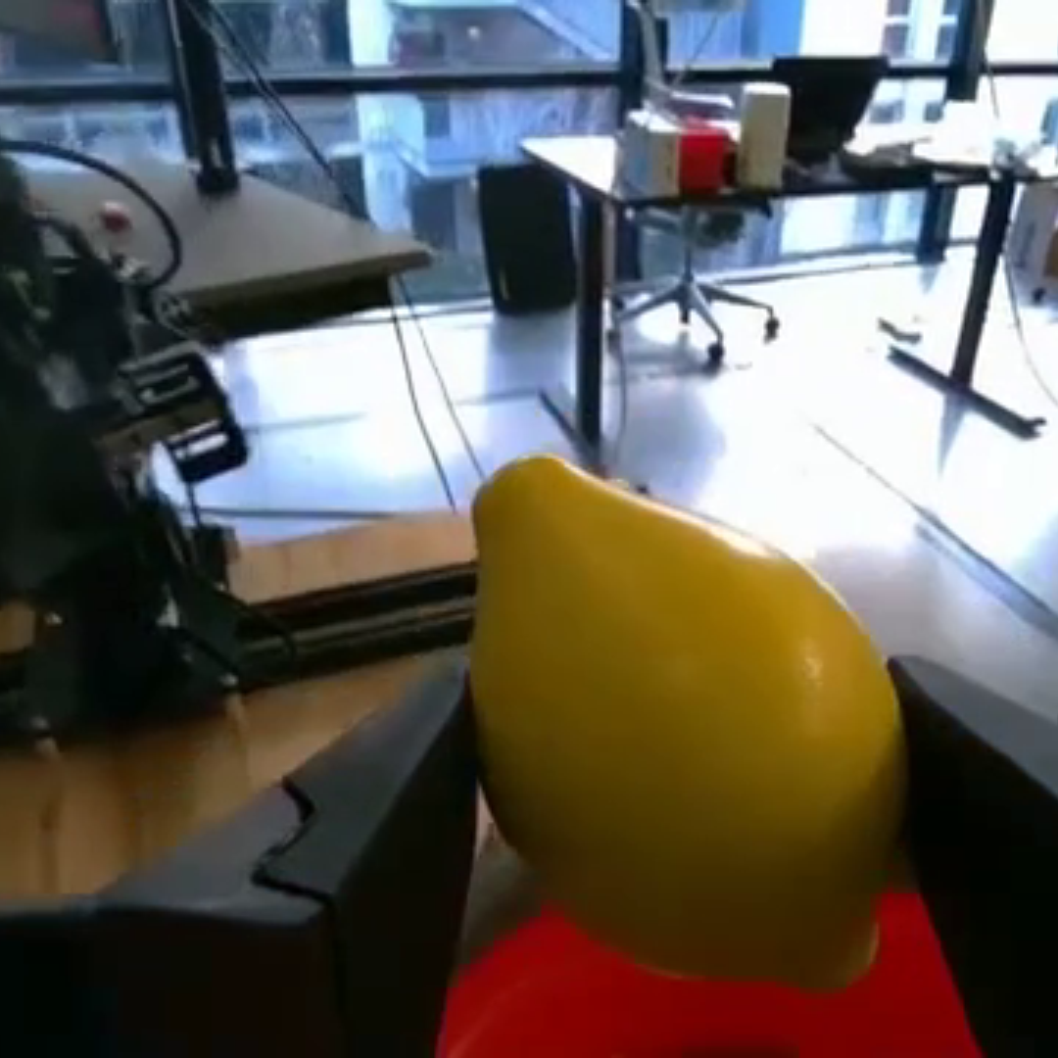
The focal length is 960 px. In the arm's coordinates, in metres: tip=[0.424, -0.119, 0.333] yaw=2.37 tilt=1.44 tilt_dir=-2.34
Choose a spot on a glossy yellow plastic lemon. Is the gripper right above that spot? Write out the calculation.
Glossy yellow plastic lemon: at (689, 715)
Where the gripper would land: (702, 695)
Gap right in the image ≈ -0.003 m
Gap up in the image ≈ -0.020 m
Image right, in the arm's axes = (cos(yaw), sin(yaw)) = (cos(2.37), sin(2.37)) = (-0.717, 0.697)
Image up, in the arm's axes = (-sin(yaw), cos(yaw)) = (-0.697, -0.717)
Move = gap right × image right + gap up × image up = -0.003 × (-0.717, 0.697) + (-0.020) × (-0.697, -0.717) = (0.016, 0.012) m
Target = tip + move = (0.424, -0.119) + (0.016, 0.012) = (0.440, -0.107) m
Distance to move = √(0.016² + 0.012²) = 0.02000 m
Lined up (within 0.02 m)? 0.02000 ≥ 0.02, so no
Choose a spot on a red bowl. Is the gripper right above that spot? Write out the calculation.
Red bowl: at (551, 1000)
Where the gripper would land: (702, 695)
Gap right in the image ≈ -0.027 m
Gap up in the image ≈ 0.068 m, ignoring height (the point only appears below the landing spot because of the viewpoint)
Image right, in the arm's axes = (cos(yaw), sin(yaw)) = (cos(2.37), sin(2.37)) = (-0.717, 0.697)
Image up, in the arm's axes = (-sin(yaw), cos(yaw)) = (-0.697, -0.717)
Move = gap right × image right + gap up × image up = -0.027 × (-0.717, 0.697) + 0.068 × (-0.697, -0.717) = (-0.028, -0.068) m
Target = tip + move = (0.424, -0.119) + (-0.028, -0.068) = (0.396, -0.187) m
Distance to move = √((-0.028)² + (-0.068)²) = 0.074 m
Lined up (within 0.02 m)? 0.074 ≥ 0.02, so no
